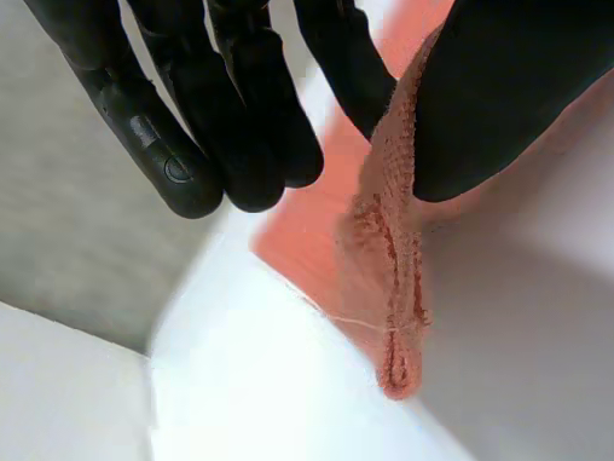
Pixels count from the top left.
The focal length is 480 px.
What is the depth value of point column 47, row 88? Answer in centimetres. Estimated at 49.7 cm.
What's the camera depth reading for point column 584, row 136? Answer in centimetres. Roughly 19.8 cm.
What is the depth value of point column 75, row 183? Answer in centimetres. Its depth is about 53.3 cm.
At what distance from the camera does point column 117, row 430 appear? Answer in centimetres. 44.5 cm or so.
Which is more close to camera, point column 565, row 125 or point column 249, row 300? Pretty sure it's point column 565, row 125.
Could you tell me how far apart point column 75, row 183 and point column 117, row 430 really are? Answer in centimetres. I get 26.9 cm.
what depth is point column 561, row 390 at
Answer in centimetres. Point column 561, row 390 sits about 17.4 cm away.
